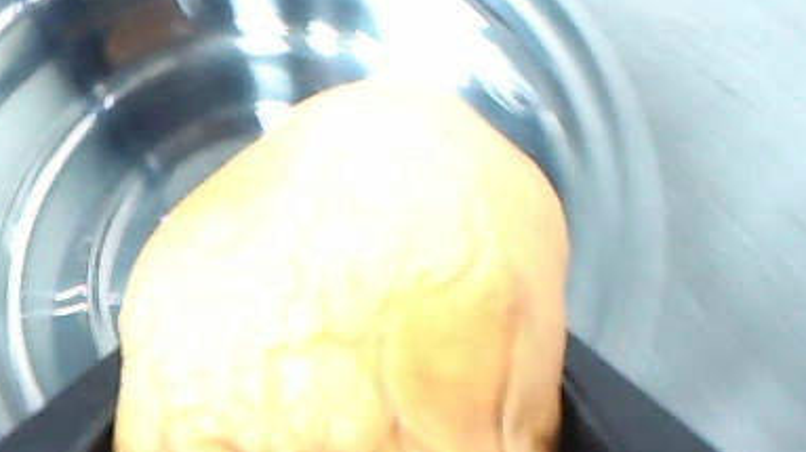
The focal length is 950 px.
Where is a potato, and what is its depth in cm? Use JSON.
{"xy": [344, 362], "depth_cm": 8.5}
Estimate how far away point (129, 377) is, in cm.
9.5
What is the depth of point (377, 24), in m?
0.35
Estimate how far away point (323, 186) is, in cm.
9.5
